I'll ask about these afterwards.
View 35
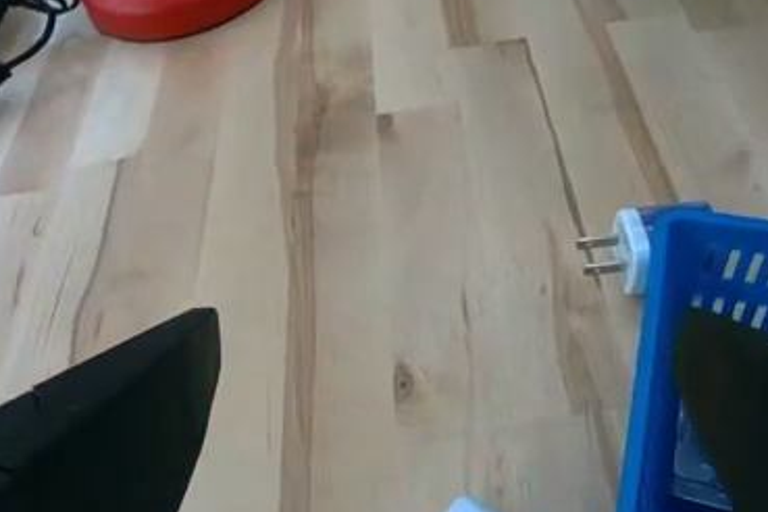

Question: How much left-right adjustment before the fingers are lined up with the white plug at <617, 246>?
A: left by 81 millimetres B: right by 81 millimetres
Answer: B

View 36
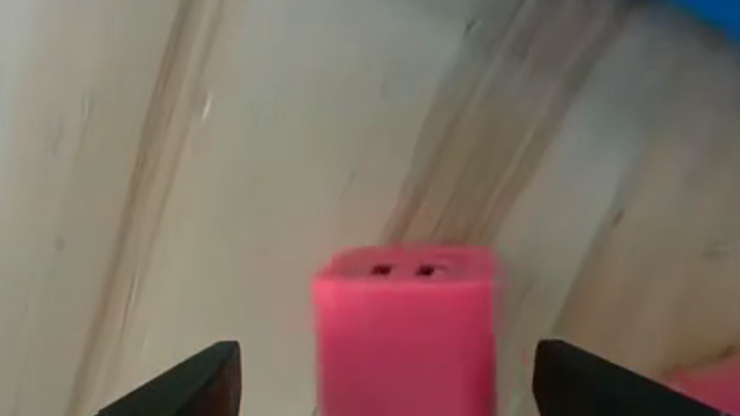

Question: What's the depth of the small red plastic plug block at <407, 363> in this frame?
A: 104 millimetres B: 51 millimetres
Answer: A

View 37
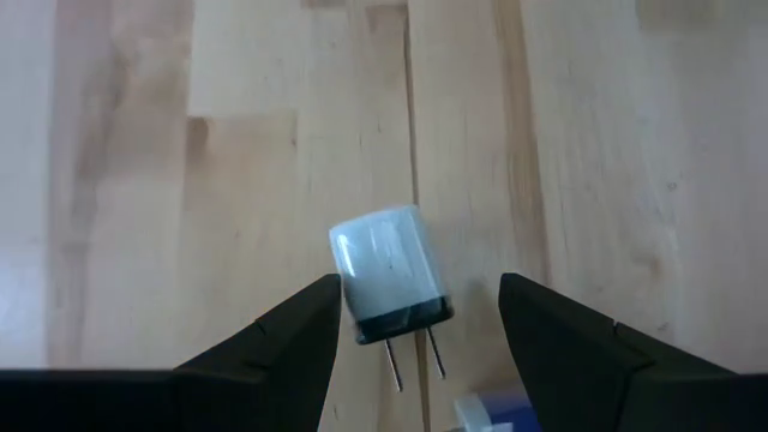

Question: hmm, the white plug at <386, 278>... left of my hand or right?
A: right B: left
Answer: B

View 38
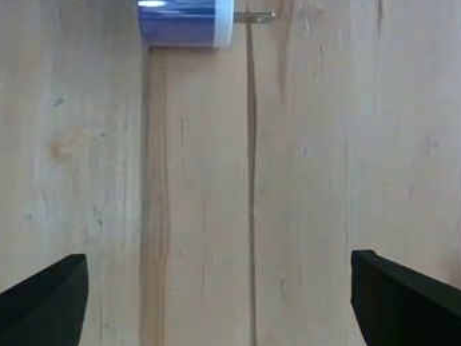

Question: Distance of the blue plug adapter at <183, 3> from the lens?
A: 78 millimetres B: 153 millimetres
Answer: B

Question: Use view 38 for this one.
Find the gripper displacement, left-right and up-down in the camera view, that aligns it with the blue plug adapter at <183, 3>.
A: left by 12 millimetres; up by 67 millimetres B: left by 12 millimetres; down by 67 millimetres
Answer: A

